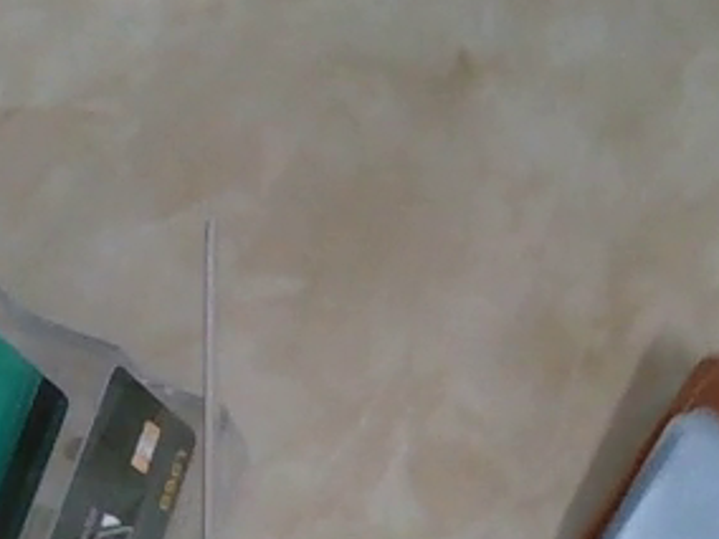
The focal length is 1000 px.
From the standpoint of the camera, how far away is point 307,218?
0.274 m

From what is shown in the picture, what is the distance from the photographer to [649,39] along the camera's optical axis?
307 millimetres

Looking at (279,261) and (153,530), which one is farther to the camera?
(279,261)

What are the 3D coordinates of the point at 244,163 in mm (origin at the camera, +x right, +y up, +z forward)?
(-32, 29, 277)

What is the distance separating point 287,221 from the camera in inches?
10.74

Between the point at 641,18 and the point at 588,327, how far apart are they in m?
0.097

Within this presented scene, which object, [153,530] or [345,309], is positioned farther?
[345,309]

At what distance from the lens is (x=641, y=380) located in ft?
0.885

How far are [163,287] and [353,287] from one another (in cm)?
5.0

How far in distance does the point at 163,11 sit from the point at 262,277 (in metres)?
0.087

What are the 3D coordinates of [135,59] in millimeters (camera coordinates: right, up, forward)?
(-64, 60, 285)

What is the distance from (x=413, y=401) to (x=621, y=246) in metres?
0.072

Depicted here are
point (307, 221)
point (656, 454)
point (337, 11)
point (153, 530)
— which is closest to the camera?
point (153, 530)

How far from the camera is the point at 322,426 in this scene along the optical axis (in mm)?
254

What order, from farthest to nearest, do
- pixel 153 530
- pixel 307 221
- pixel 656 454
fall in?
pixel 307 221, pixel 656 454, pixel 153 530

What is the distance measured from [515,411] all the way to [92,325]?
0.366 feet

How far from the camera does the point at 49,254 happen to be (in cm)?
26.0

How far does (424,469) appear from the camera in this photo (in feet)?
0.832

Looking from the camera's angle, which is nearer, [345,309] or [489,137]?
[345,309]

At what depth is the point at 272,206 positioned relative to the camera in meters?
0.274

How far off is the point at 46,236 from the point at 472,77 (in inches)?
5.04

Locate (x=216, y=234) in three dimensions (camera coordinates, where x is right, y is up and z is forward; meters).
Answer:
(-0.039, 0.009, 0.268)

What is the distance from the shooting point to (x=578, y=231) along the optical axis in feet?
0.928
